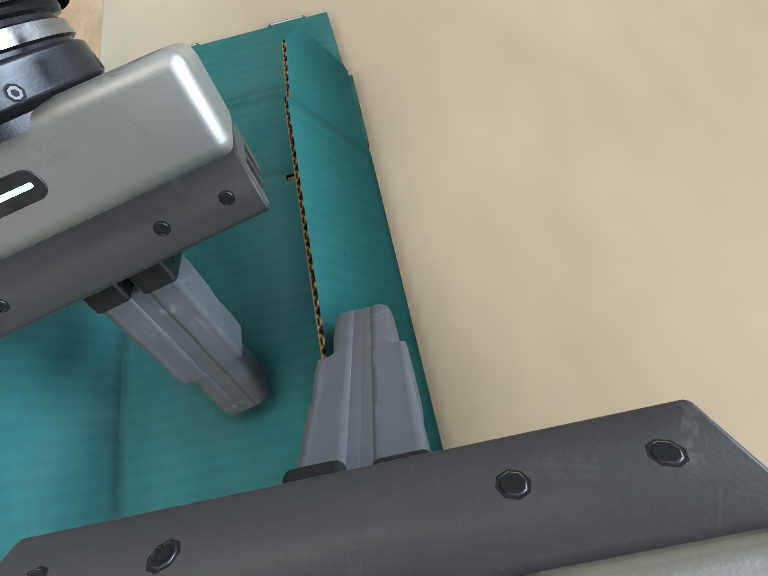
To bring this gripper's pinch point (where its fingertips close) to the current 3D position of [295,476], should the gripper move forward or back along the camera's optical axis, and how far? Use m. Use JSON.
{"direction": "back", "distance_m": 0.075}

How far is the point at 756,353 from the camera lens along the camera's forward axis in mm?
179

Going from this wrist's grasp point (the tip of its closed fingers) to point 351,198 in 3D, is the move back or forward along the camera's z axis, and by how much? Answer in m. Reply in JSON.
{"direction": "forward", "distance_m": 0.051}

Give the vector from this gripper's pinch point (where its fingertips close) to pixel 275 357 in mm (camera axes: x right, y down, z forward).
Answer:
(-49, 19, 50)

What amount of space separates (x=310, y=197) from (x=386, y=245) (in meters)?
0.052

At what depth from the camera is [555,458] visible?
0.186ft

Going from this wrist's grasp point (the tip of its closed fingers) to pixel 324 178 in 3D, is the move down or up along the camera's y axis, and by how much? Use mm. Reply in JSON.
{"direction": "up", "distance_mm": 68}

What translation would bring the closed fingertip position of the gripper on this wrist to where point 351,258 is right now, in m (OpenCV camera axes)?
(-0.009, -0.029, 0.029)

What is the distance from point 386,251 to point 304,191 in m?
0.055

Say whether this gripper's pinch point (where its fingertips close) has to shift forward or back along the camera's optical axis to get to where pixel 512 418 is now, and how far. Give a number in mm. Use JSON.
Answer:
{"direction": "forward", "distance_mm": 29}

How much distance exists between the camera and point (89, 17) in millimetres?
1675

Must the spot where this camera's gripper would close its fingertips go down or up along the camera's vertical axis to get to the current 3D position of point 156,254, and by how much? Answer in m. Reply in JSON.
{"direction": "up", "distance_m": 0.026}

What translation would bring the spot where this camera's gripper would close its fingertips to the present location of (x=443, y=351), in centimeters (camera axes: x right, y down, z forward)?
(3.5, 1.5, 4.4)

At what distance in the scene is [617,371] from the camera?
18.3 cm

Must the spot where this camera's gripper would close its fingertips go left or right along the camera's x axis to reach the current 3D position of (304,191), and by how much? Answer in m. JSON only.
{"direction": "left", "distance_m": 0.029}

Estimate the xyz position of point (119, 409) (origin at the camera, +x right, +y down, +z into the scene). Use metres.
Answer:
(-0.133, 0.061, 0.202)

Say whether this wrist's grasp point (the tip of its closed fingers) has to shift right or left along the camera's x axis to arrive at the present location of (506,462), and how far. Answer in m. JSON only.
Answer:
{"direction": "right", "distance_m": 0.024}

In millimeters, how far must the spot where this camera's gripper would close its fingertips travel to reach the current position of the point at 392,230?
87

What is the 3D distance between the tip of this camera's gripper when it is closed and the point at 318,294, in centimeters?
2.4

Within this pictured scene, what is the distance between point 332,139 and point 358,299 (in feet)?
0.306
